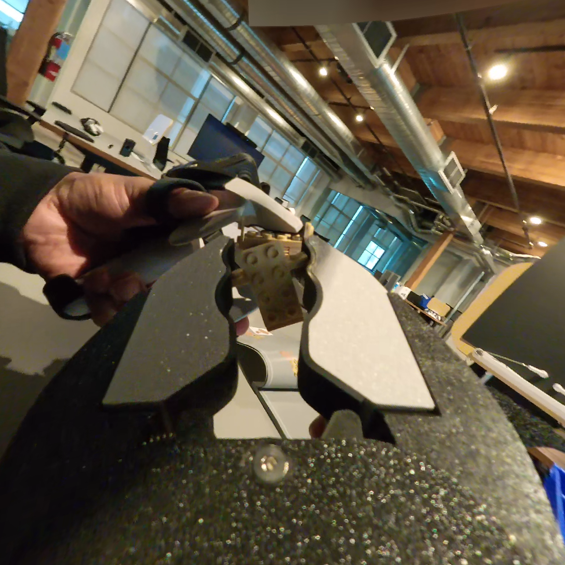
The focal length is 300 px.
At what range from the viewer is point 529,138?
3922 mm

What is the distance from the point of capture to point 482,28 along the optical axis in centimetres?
233.7

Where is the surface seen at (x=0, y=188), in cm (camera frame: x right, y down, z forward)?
(-17.8, -6.0, 17.2)

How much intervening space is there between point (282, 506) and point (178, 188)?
0.166m

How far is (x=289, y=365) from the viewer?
1.226ft

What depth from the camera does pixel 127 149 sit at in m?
1.774

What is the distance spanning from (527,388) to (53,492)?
2.155 feet

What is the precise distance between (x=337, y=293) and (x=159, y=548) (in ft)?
0.230

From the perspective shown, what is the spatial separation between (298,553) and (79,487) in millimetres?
35

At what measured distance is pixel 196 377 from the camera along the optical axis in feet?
0.223

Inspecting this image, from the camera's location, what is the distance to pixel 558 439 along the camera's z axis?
157.5 cm

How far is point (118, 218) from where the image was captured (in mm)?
185

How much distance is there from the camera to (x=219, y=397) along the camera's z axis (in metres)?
0.074

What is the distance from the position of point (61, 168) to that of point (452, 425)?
0.835 feet

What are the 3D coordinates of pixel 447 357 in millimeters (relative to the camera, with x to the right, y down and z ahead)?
(40, 18, 77)

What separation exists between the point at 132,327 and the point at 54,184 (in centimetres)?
17.2

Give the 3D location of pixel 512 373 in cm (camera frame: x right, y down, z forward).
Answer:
(39.1, 15.1, 54.5)

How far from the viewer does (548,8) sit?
2054 millimetres
